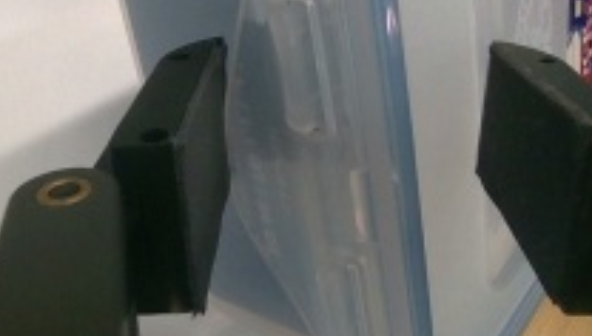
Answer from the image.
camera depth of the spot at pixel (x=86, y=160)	17 cm.
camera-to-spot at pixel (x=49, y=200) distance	7 cm.
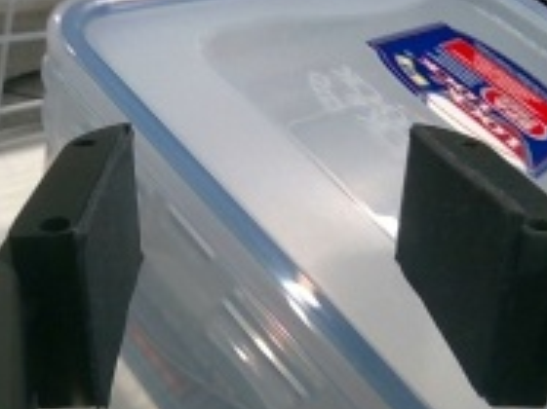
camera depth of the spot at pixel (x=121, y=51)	13 cm.
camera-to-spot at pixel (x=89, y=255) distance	8 cm.
